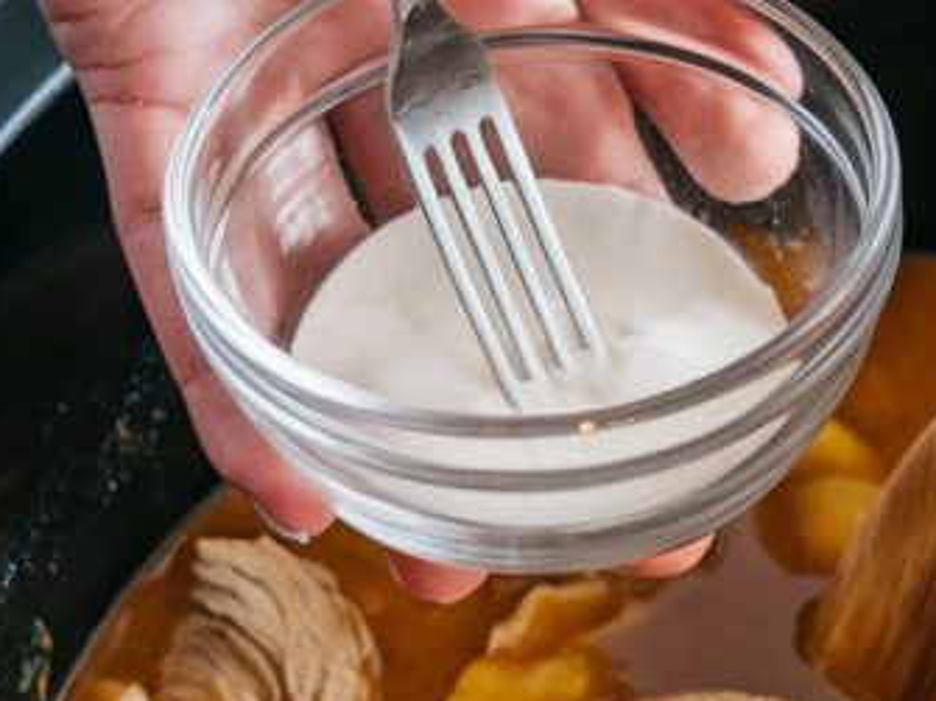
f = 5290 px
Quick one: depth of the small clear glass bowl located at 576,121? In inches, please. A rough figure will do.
28 in
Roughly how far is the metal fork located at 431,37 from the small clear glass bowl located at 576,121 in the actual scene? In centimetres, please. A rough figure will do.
4 cm
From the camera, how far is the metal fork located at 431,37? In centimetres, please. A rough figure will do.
69 cm
